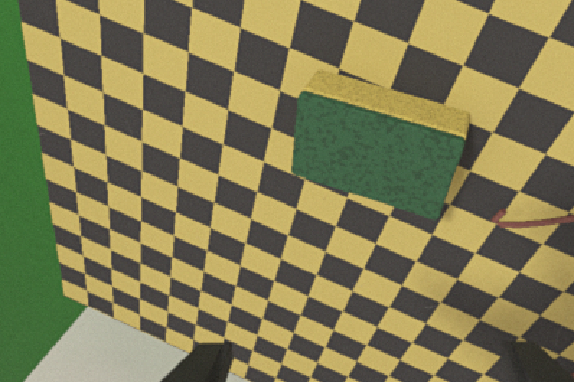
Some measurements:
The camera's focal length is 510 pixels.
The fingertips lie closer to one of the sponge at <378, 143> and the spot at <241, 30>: the sponge at <378, 143>.
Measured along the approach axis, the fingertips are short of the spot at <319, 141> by 18 centimetres.
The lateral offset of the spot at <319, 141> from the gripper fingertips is 3 centimetres left.
